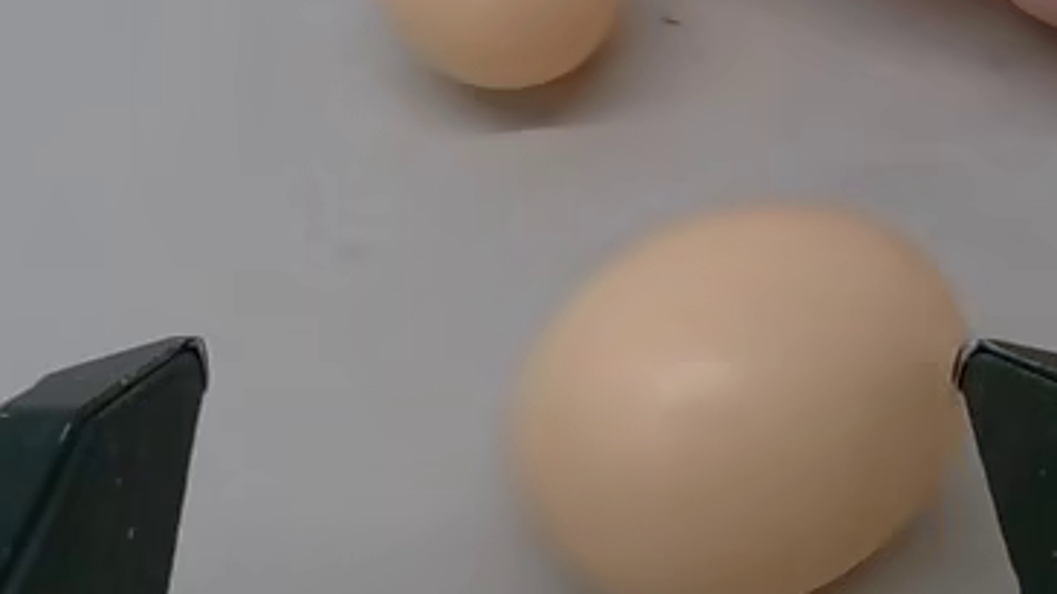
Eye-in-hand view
width of the egg at (742, 415): 47 mm
depth reading for the egg at (742, 415): 100 mm
